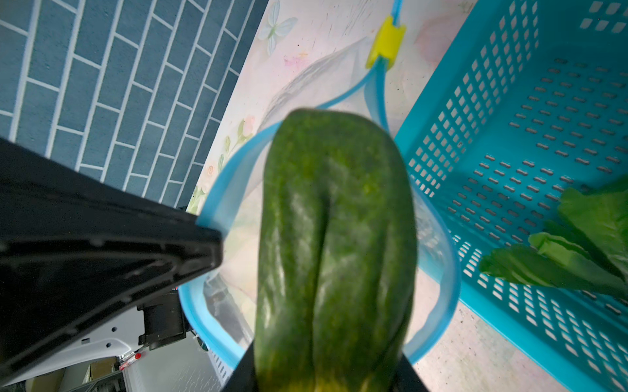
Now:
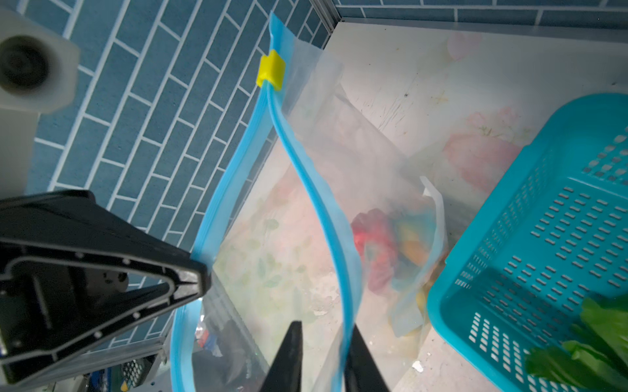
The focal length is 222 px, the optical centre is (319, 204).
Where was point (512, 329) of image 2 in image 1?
[477, 238]
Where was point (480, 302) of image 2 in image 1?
[445, 213]
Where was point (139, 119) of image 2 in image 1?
[62, 30]
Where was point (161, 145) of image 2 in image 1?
[100, 68]
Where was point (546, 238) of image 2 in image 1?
[527, 127]
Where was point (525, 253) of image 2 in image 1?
[500, 149]
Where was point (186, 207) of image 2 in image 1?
[148, 147]
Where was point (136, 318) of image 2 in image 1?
moved
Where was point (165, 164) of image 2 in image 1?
[110, 93]
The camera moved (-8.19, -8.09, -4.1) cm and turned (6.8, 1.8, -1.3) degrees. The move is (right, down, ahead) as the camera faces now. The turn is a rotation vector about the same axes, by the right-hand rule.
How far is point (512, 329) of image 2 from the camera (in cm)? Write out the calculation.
Match in image 1: (477, 238)
Lens distortion: small, but non-square pixels can throw off triangulation
Depth by eye ≈ 27.8 cm
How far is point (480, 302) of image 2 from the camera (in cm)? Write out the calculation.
Match in image 1: (445, 213)
Lens distortion: small, but non-square pixels can throw off triangulation
Depth by eye ≈ 29.9 cm
